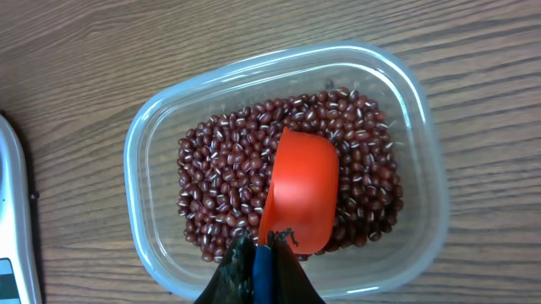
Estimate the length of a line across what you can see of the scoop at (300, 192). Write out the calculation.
Actual size ≈ 3.2 cm
Opposite edges: (269, 185), (335, 200)
Size in the image = sqrt((335 - 269)^2 + (200 - 185)^2) = 68 px
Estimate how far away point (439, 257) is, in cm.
17.3
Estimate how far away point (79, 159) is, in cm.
26.0
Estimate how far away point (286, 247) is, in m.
0.081
